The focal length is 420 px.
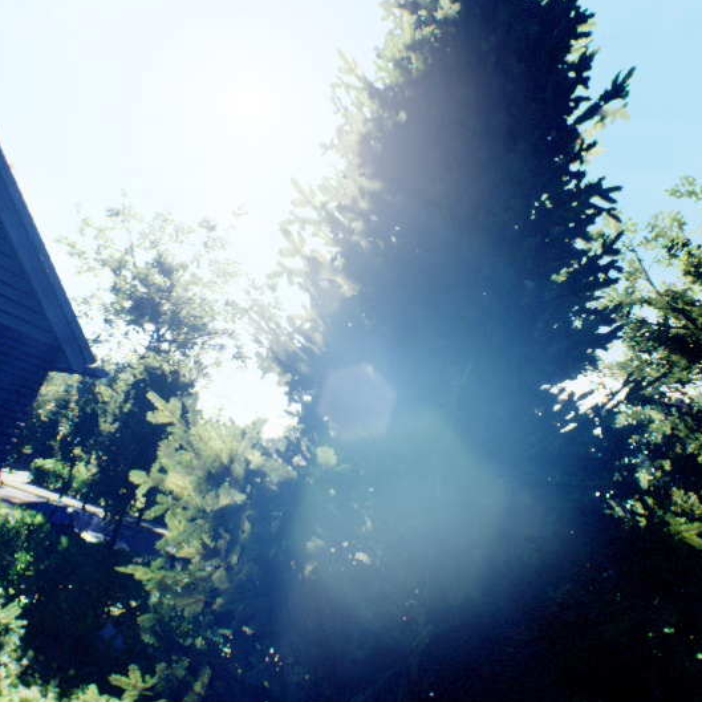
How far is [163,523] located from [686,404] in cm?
7585

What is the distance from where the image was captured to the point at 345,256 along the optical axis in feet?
16.1

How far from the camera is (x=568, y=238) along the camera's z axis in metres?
6.39

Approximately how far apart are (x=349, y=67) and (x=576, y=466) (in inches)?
283

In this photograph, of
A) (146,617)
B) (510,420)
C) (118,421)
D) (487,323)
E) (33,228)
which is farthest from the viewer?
(118,421)

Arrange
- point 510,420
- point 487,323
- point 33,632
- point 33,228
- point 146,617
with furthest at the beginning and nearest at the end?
point 33,632, point 33,228, point 487,323, point 510,420, point 146,617

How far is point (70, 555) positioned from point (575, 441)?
9.83 meters

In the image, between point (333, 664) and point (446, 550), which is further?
point (446, 550)

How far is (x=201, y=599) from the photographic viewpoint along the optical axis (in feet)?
13.8

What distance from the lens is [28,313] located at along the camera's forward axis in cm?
613

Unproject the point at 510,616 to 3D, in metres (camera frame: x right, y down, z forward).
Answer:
(1.24, 2.07, 3.44)

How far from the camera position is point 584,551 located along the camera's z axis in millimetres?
4016

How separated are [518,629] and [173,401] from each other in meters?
3.55

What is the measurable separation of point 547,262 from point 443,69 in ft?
11.4

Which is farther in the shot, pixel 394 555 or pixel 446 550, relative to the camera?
pixel 394 555

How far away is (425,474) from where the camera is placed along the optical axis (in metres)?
3.85

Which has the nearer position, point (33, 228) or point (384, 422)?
point (384, 422)

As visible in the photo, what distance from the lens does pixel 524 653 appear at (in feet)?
11.1

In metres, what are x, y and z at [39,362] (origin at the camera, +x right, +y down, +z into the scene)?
(-4.79, 0.18, 6.32)

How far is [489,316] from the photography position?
451cm

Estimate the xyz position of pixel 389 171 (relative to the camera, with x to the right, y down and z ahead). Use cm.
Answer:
(59, -279, 655)

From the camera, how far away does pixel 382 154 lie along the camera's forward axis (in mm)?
5247

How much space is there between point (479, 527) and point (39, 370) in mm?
6546
